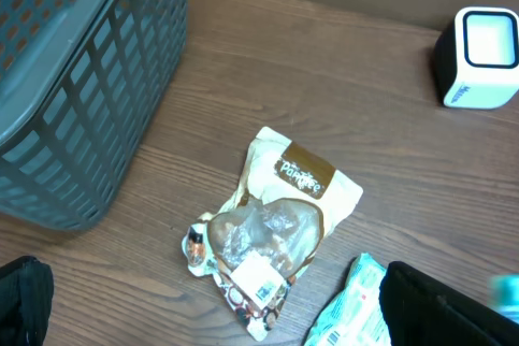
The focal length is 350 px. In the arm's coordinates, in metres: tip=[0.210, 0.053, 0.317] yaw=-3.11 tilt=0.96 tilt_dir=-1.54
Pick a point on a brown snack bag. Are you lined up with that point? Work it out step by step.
Brown snack bag: at (250, 244)
Spot straight below the gripper: (208, 329)
Offset right in the picture ≈ 0.046 m
Offset up in the picture ≈ 0.084 m
Picture right, in the arm's axes = (cos(yaw), sin(yaw)) = (cos(-3.11), sin(-3.11)) = (-1.000, -0.032)
Picture up, in the arm's axes = (-sin(yaw), cos(yaw)) = (0.032, -1.000)
Move = offset right × picture right + offset up × picture up = 0.046 × (-1.000, -0.032) + 0.084 × (0.032, -1.000) = (-0.043, -0.085) m
Target = tip + move = (0.210, 0.053) + (-0.043, -0.085) = (0.167, -0.032) m
Distance to move = √((-0.043)² + (-0.085)²) = 0.095 m
Lined up (within 0.02 m)? 0.095 ≥ 0.02, so no
